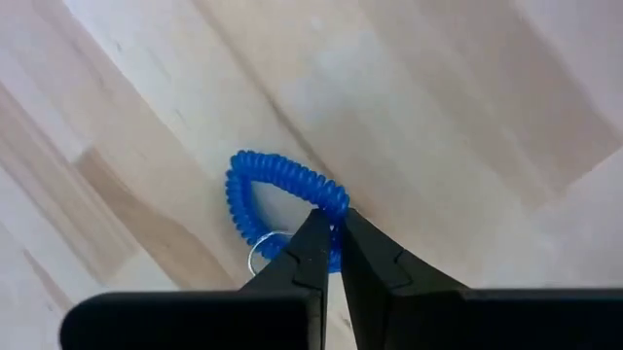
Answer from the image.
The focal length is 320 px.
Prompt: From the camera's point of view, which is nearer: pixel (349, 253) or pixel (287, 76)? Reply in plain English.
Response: Pretty sure it's pixel (349, 253).

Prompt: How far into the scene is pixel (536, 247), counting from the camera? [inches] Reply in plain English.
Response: Close to 5.0in.

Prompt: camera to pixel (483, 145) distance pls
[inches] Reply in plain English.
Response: That's 4.9in.

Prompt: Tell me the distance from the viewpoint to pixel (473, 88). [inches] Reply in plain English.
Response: Close to 4.9in.

